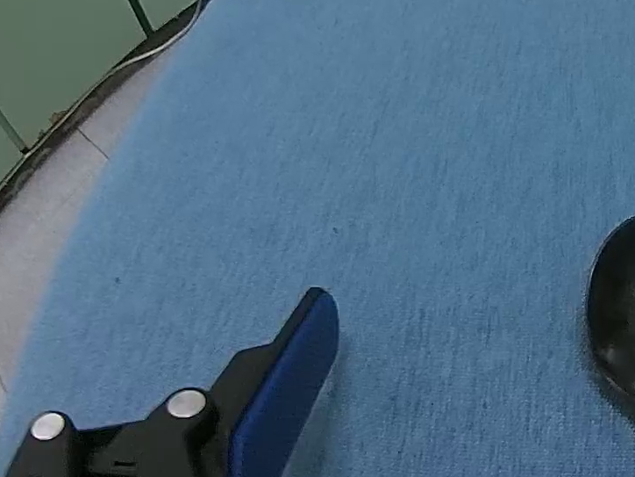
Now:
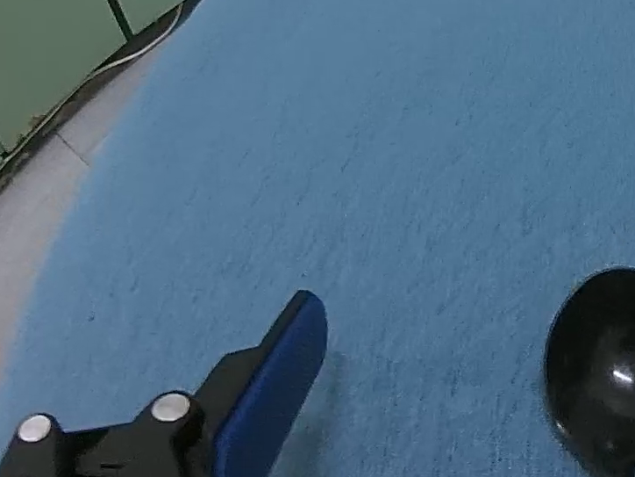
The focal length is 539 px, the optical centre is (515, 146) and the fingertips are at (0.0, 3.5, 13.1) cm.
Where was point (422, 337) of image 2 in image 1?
[454, 291]
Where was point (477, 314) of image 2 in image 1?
[510, 268]
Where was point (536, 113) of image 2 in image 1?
[563, 79]
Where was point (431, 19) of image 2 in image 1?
out of view
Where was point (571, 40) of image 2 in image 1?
[595, 11]
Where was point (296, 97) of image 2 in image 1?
[320, 67]
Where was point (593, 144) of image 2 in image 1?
[622, 106]
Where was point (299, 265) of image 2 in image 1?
[329, 225]
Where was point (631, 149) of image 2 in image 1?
out of view
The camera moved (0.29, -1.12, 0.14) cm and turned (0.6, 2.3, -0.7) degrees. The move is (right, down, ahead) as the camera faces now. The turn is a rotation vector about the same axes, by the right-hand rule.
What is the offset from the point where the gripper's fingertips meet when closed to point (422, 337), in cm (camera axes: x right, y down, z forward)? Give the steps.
Match in image 1: (454, 291)
Lens distortion: too large to triangulate
Depth by eye ≈ 13.3 cm
Right of the camera ≈ -2.4 cm
Down from the camera ≈ 5.0 cm
Offset = (right, down, depth) − fingertips = (-2.4, 5.0, 13.3) − (0.0, 3.5, 13.1) = (-2.4, 1.5, 0.2) cm
Between the fingers? maybe
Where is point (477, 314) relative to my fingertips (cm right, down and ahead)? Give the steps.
Match in image 1: (510, 268)
Lens distortion: too large to triangulate
Depth by eye ≈ 13.7 cm
Right of the camera = (x − centre x) × depth ÷ focal length = (477 − 515) × 13.7 ÷ 539 = -1.0 cm
Down from the camera = (y − centre y) × depth ÷ focal length = (314 − 146) × 13.7 ÷ 539 = 4.3 cm
Offset = (right, down, depth) − fingertips = (-1.0, 4.3, 13.7) − (0.0, 3.5, 13.1) = (-1.0, 0.8, 0.6) cm
Between the fingers? maybe
